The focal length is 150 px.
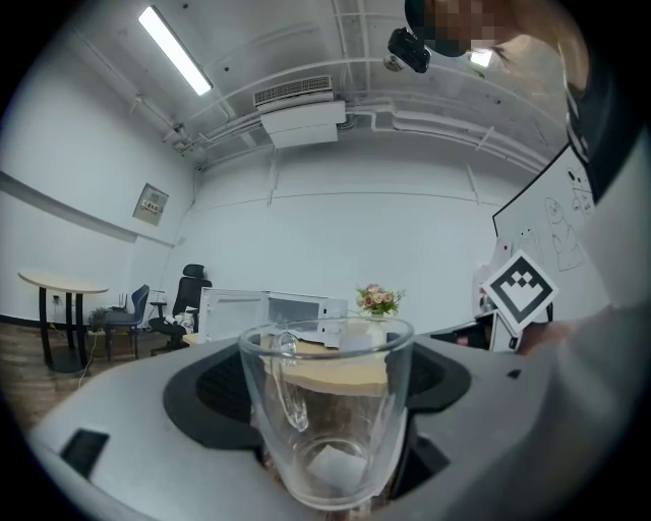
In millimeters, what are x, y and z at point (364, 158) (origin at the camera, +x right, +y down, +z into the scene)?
(518, -1346, 1769)

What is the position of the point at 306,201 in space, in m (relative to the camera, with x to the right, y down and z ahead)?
(-0.224, -0.706, 1.777)

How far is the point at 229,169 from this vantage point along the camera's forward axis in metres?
2.25

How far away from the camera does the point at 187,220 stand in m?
2.22

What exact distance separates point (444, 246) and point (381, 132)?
1.86 m

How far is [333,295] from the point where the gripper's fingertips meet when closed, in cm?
140.9

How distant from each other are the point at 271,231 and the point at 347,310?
4.755ft

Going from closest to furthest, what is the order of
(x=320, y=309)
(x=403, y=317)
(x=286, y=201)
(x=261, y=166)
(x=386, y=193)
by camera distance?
1. (x=320, y=309)
2. (x=403, y=317)
3. (x=386, y=193)
4. (x=286, y=201)
5. (x=261, y=166)

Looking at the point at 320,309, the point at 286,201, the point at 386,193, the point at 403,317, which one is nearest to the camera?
the point at 320,309

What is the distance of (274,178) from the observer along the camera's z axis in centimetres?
194.6

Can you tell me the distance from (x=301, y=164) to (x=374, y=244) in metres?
1.52

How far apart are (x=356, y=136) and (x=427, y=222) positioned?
5.286 ft

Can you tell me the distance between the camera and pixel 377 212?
5.185 feet

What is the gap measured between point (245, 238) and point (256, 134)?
5.786 ft

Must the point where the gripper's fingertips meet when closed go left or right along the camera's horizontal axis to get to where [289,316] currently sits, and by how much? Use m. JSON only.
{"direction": "left", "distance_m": 0.199}

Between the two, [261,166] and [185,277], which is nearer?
[185,277]

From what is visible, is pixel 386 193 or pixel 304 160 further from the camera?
pixel 304 160

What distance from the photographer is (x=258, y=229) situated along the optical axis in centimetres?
182.8

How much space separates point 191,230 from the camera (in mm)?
2130

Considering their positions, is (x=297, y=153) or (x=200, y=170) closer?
(x=297, y=153)

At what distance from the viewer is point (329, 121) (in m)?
1.43

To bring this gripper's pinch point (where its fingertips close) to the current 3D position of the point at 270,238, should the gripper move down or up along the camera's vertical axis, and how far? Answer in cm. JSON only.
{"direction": "up", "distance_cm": 31.4}

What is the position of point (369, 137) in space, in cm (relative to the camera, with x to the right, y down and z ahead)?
(64.7, -178.4, 183.7)

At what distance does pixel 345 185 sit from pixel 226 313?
1.75 meters

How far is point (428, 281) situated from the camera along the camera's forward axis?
133.9 cm

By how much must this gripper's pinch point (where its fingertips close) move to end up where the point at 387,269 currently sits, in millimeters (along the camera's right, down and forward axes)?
(598, 33, 1332)

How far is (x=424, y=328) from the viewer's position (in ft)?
4.13
